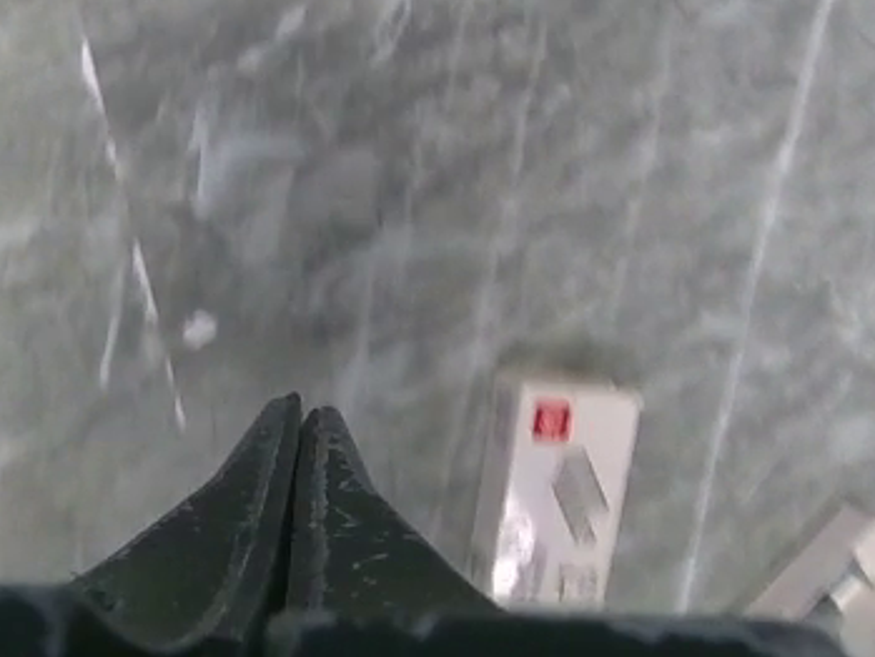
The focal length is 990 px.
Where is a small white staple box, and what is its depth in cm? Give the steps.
Position in the image: (562, 432)
Edges: (482, 481), (623, 504)
Apparent size = sqrt((623 - 482)^2 + (504 - 481)^2) = 143 px
Physical size ≈ 3.3 cm
Distance = focal length * physical size / apparent size = 990 * 3.3 / 143 = 22.8 cm
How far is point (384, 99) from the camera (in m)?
0.21
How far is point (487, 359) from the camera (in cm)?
22.9
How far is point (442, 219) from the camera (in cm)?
21.8
